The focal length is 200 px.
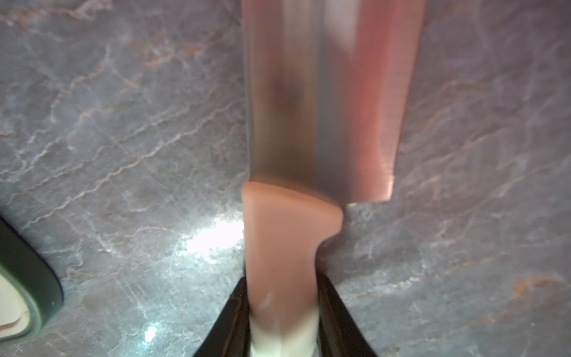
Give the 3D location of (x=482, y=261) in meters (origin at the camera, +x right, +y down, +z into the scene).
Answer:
(0.087, 0.035, 0.087)

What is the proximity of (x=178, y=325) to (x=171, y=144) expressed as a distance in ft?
0.335

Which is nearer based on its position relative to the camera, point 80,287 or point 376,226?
point 376,226

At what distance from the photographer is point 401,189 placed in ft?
0.247

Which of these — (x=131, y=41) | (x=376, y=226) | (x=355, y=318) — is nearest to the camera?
(x=131, y=41)

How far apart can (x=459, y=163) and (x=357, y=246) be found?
0.047m

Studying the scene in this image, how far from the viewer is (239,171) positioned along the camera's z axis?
76 mm

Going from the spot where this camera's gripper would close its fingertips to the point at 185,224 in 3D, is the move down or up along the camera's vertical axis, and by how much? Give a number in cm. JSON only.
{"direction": "up", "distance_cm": 3.1}

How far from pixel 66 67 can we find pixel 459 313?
189 millimetres

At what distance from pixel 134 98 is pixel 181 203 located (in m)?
0.039

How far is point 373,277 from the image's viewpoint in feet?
0.304

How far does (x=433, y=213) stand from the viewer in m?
0.079

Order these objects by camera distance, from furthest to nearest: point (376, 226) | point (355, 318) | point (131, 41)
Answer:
point (355, 318) > point (376, 226) > point (131, 41)

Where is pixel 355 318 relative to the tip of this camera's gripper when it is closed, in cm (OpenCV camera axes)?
(3.8, 1.8, 0.9)

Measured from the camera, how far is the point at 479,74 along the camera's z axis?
60 mm

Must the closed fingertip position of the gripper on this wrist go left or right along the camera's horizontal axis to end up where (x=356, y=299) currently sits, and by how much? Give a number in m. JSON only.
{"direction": "right", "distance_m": 0.036}

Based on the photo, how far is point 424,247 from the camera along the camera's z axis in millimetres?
85

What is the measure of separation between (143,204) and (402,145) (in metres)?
0.103

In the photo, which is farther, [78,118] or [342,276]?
[342,276]

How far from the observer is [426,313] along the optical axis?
0.100 metres

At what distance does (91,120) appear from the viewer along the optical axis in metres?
0.071

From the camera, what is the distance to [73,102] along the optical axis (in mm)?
69

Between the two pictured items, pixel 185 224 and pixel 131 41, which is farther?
pixel 185 224

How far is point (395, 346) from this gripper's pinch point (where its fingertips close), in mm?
75

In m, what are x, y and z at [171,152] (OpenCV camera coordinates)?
(-0.041, -0.008, 0.074)

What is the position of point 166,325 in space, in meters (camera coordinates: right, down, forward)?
(-0.067, 0.080, 0.115)
